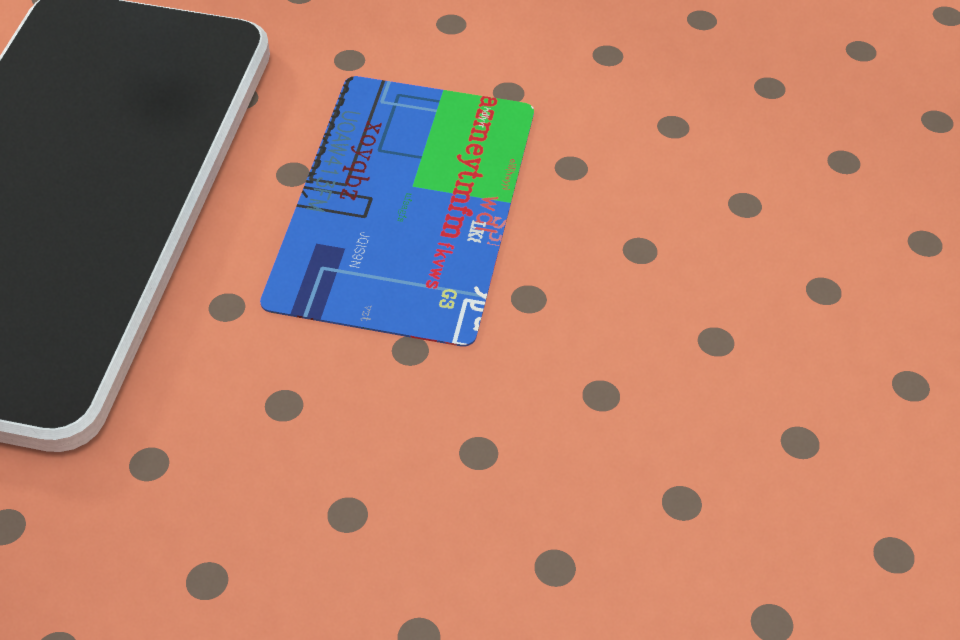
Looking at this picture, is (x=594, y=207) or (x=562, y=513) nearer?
(x=562, y=513)

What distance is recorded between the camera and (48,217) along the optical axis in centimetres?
34.6

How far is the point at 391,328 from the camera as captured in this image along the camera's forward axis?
336 mm

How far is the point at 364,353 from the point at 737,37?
156 millimetres

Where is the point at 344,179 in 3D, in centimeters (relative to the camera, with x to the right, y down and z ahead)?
(-3.6, -3.7, 36.6)

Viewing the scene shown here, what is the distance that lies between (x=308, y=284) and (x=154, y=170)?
0.171 feet

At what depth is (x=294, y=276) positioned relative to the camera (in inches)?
13.61

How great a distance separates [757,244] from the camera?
0.357m

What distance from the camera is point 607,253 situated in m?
0.354

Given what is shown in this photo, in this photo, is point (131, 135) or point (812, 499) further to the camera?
point (131, 135)

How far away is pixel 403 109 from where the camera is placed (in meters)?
0.383

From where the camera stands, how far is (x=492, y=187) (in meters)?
0.366

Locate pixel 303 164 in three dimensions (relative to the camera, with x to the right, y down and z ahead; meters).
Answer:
(-0.047, -0.041, 0.371)

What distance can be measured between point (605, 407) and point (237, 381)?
86mm

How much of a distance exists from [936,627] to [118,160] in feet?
0.743

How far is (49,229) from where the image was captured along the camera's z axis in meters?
0.343

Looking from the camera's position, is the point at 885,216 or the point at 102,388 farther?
the point at 885,216
